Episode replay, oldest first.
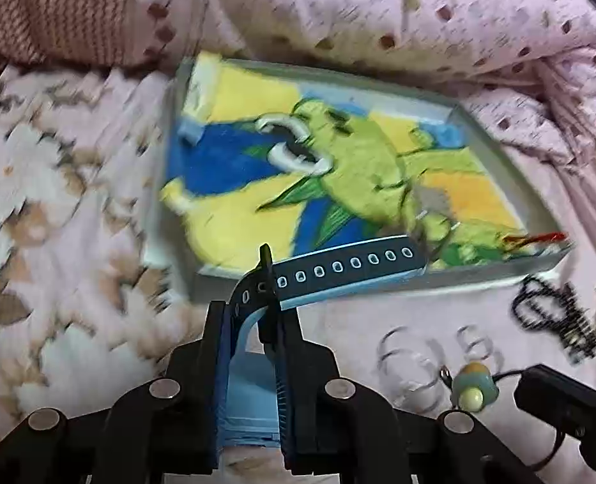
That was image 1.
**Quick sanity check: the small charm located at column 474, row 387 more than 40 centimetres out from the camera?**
No.

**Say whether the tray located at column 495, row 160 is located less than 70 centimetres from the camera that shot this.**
Yes.

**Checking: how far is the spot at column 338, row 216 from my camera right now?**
Looks like 29.6 centimetres.

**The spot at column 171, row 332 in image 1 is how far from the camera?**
I'd say 19.7 centimetres.

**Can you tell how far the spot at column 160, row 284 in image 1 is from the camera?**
21.4 centimetres, roughly.

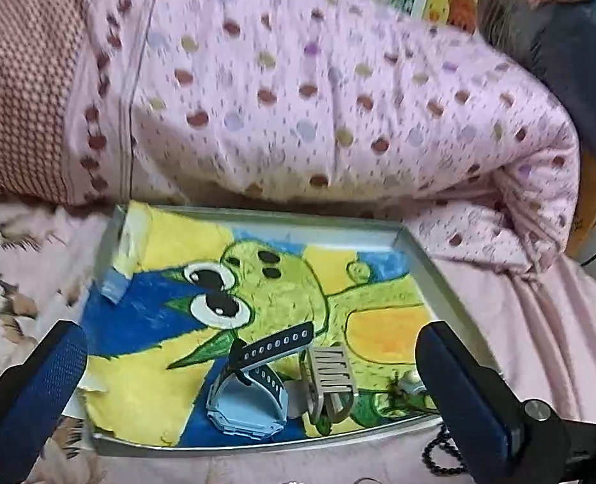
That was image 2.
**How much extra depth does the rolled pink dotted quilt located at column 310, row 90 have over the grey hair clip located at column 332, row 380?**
11.9 centimetres behind.

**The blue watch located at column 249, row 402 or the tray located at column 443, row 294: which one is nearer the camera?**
The blue watch sits closer.

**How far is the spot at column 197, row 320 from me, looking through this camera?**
About 32.9 centimetres.

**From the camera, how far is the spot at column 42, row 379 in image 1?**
Looks like 15.1 centimetres.

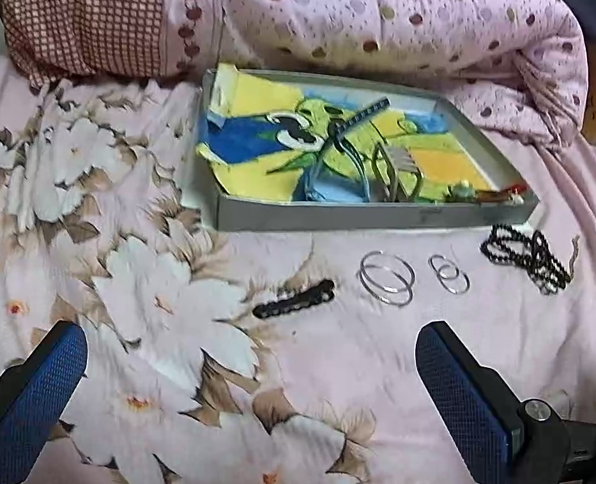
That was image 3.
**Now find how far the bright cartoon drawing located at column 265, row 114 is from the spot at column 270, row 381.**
Somewhere around 32.6 centimetres.

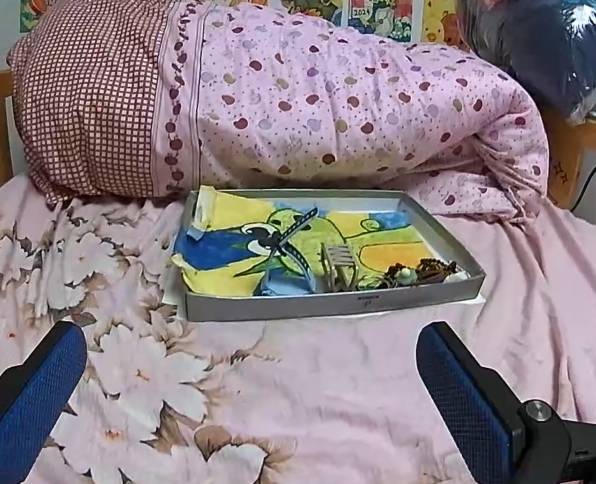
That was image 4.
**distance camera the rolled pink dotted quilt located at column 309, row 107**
The depth is 55.2 centimetres.

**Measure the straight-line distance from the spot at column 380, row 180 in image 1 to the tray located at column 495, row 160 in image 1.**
About 17.6 centimetres apart.

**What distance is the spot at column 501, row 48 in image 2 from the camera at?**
70.8 centimetres or so.

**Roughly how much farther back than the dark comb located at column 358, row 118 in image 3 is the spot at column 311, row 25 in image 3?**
The gap is 12.2 centimetres.

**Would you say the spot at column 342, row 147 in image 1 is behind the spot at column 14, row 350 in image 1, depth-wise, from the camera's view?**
Yes.

